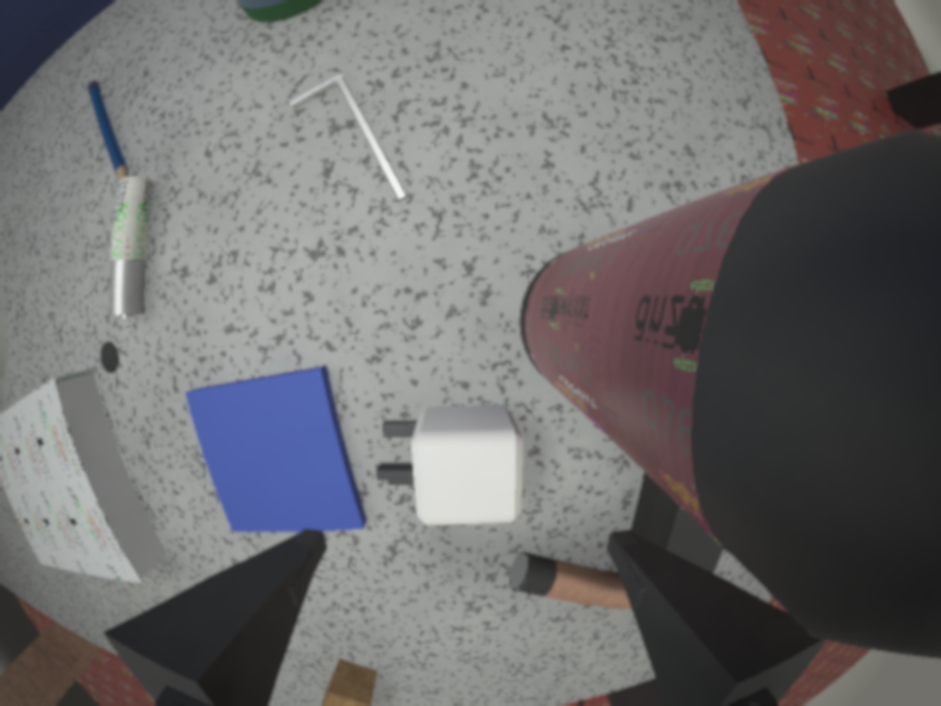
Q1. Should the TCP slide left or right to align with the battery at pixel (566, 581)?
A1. Right

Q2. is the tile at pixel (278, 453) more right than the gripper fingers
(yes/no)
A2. No

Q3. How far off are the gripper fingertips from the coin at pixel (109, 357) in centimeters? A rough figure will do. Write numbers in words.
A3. Twenty-two centimetres

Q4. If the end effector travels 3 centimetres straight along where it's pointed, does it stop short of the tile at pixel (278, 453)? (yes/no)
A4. Yes

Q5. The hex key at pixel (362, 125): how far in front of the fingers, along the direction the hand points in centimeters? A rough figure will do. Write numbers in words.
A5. Six centimetres

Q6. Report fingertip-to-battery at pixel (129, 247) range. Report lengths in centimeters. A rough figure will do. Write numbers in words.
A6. Twenty centimetres

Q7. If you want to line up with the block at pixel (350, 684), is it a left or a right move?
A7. Left

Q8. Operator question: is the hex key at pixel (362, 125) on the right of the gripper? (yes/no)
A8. No

